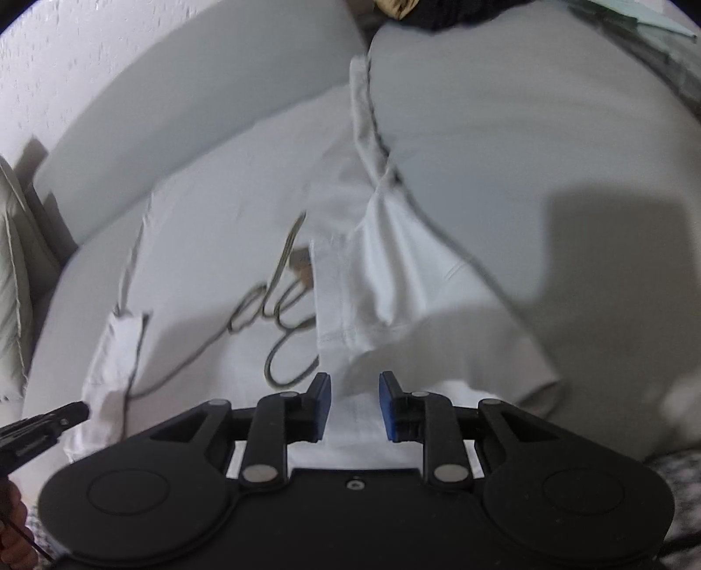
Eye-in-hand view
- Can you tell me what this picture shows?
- A gripper with its jaws apart faces a grey sofa that has pale cloth and a loose, looping cord lying on it.
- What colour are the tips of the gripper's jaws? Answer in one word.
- Blue
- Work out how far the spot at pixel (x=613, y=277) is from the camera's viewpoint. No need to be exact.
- 12 centimeters.
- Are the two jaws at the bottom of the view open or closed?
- The jaws are open, with a gap between them.
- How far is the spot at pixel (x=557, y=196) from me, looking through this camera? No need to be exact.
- 15 centimeters.
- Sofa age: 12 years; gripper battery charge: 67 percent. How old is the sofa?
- The sofa is 12 years old.
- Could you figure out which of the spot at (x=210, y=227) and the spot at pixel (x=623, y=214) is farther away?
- The spot at (x=210, y=227).
